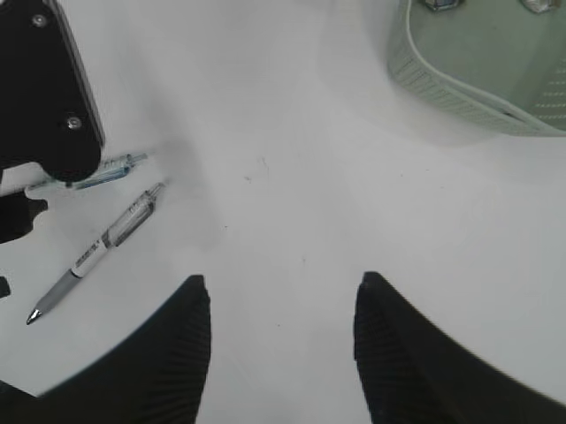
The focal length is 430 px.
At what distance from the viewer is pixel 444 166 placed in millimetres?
356

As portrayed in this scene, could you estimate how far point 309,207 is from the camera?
353 mm

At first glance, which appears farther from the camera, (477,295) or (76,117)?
(477,295)

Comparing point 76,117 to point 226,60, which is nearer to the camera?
point 76,117

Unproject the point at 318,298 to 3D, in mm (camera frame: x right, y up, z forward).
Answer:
(28, -84, 354)

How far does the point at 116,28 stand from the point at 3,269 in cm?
21.1

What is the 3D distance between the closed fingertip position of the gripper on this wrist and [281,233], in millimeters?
232

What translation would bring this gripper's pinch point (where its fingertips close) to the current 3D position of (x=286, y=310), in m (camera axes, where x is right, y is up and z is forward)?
(0.002, -0.068, 0.232)

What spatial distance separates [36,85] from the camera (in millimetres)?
158

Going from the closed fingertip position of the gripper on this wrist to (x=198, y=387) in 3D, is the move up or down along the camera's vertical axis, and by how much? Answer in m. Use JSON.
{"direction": "down", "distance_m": 0.021}

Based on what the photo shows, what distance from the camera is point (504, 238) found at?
35.8 centimetres

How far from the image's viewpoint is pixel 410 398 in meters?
0.076

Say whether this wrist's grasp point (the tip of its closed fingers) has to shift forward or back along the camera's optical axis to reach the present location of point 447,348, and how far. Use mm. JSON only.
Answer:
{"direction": "back", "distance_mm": 40}

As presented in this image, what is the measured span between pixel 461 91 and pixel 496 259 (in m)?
0.157

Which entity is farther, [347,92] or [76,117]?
[347,92]

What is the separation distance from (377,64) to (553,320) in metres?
0.255

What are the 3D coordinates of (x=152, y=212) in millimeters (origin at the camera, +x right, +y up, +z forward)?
(-106, -14, 348)

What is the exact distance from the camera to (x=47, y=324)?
1.145 feet

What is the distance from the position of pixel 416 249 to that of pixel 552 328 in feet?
0.427

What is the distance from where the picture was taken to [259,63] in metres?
0.351

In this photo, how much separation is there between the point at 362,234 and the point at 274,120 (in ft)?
0.385

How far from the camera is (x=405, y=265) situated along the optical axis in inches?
14.00

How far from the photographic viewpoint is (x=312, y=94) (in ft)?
1.156

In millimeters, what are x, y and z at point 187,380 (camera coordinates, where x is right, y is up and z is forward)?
(-21, -40, 94)

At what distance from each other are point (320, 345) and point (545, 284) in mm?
191
